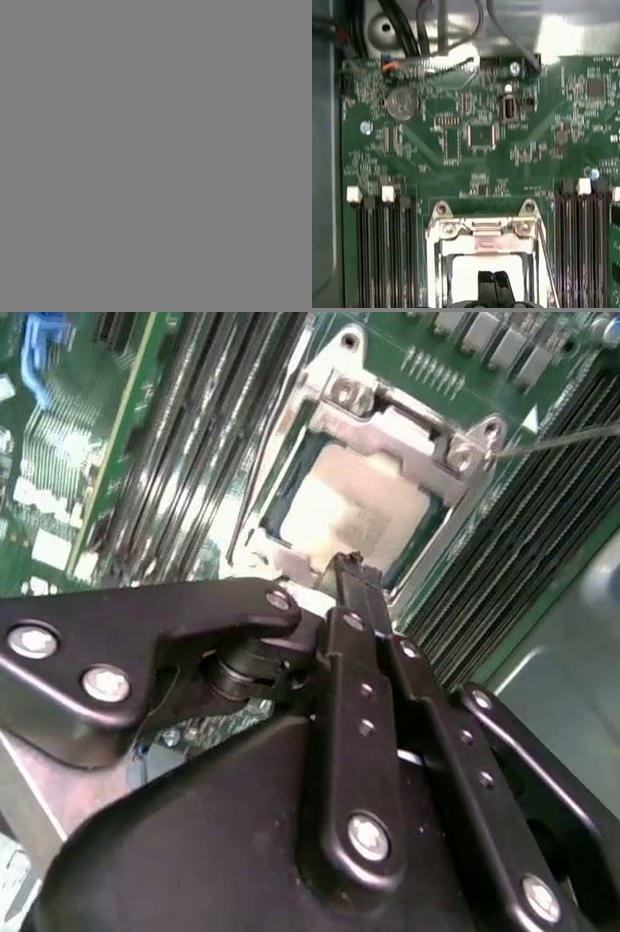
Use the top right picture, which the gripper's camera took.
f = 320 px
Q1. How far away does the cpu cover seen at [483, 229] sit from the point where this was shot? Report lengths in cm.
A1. Depth: 19.4 centimetres.

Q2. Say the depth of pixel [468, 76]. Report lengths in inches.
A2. Maybe 7.9 inches.

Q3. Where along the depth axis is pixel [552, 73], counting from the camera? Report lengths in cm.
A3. Close to 20.0 centimetres.

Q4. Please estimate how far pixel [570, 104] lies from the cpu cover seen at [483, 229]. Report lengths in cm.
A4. Looks like 9.6 centimetres.

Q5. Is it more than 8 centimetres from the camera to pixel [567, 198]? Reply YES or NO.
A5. YES

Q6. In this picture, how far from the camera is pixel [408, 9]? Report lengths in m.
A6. Pixel [408, 9] sits about 0.216 metres away.

